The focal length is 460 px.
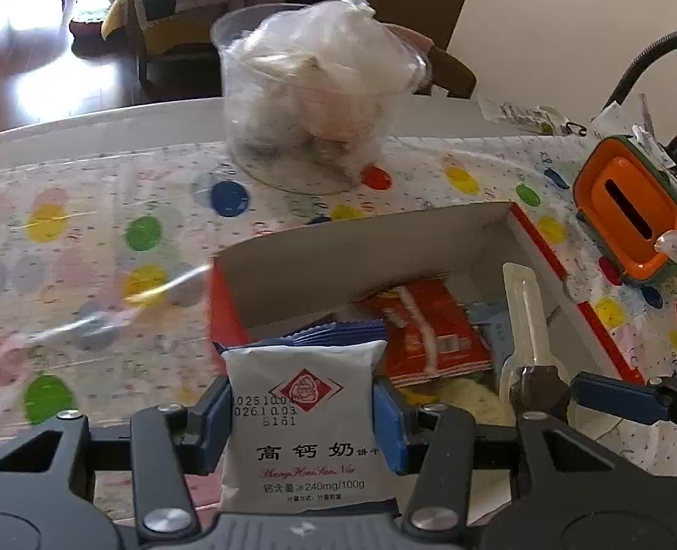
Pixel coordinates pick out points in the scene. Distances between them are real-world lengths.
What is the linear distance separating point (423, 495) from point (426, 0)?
2520 mm

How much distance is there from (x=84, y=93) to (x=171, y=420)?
7.301ft

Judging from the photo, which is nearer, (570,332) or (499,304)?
(570,332)

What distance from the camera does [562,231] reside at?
56.8 centimetres

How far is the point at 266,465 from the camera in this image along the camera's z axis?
0.136 m

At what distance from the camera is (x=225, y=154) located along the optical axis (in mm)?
507

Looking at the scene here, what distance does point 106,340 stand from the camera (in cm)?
33.8

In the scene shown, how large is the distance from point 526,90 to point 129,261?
100.4 cm

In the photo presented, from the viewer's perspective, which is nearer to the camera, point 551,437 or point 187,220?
point 551,437

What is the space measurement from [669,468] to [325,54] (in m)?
0.555

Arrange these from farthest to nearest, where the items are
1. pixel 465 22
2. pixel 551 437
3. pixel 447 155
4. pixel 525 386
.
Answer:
1. pixel 465 22
2. pixel 447 155
3. pixel 525 386
4. pixel 551 437

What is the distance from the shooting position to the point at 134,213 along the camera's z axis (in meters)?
0.425

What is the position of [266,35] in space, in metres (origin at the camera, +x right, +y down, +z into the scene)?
(-0.063, -0.224, 0.380)

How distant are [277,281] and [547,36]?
958 mm

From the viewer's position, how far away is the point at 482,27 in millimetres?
1061

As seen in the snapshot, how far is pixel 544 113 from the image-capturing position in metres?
0.771

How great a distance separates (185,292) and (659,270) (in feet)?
1.815

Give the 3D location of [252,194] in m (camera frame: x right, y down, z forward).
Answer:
(-0.091, -0.086, 0.475)

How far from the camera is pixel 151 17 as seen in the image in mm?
1519

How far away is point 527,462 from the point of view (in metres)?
0.076

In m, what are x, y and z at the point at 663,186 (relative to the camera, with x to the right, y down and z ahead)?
(0.404, -0.109, 0.450)

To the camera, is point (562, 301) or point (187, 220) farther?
point (187, 220)

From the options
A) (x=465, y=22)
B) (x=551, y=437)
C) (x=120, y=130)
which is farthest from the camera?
(x=465, y=22)
